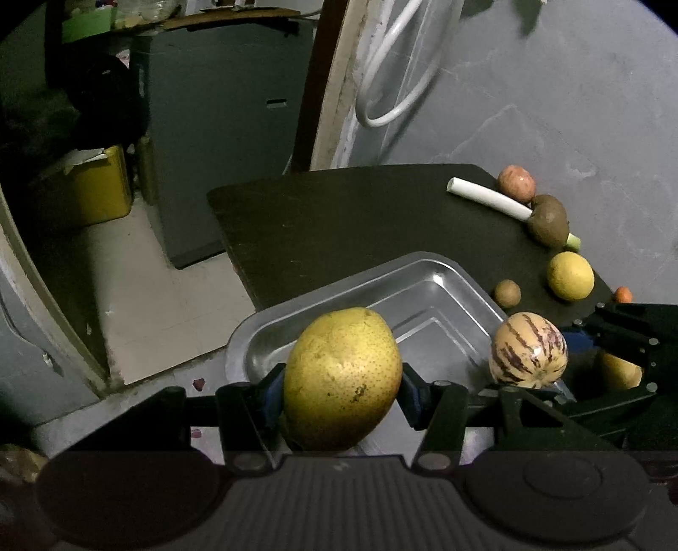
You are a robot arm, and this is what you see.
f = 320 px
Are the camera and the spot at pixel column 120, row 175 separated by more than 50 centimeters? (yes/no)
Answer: Yes.
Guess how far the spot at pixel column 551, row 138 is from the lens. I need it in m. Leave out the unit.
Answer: 0.381
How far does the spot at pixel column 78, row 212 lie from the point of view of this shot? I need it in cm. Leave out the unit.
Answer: 100.1
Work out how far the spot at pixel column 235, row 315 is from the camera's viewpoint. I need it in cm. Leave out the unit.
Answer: 104.1
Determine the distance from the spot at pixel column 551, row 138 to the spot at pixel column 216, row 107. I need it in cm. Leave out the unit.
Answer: 83.5
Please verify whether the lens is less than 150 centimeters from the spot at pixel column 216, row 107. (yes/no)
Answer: Yes.
